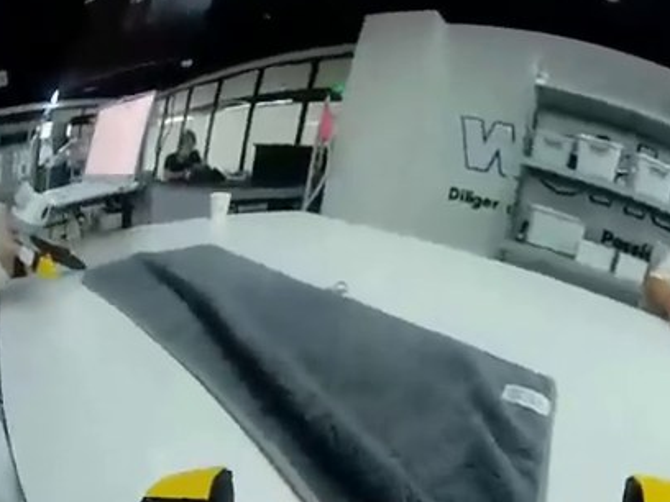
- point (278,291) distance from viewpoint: 51 centimetres
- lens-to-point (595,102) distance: 162 centimetres
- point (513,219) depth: 243 centimetres
